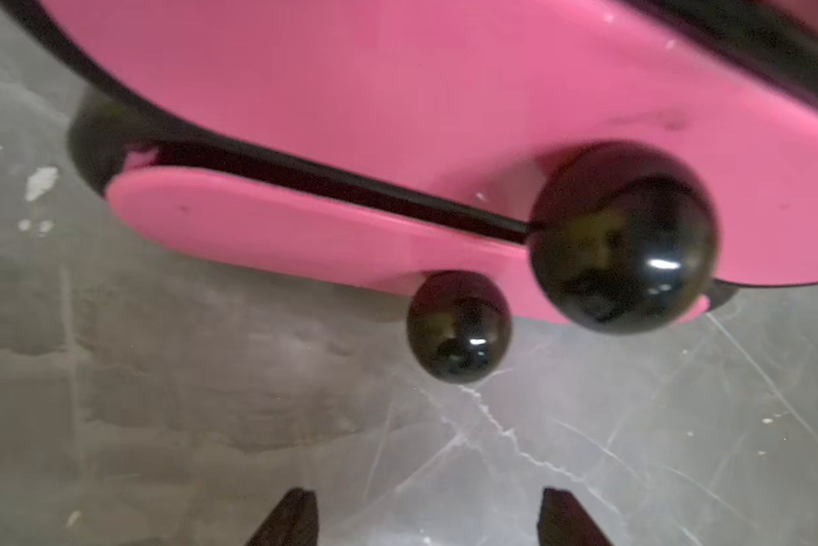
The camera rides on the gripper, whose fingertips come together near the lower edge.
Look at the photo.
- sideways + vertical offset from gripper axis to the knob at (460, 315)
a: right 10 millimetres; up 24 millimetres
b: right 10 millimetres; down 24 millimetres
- a
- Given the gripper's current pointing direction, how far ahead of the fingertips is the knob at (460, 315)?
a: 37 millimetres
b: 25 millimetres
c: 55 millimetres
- a
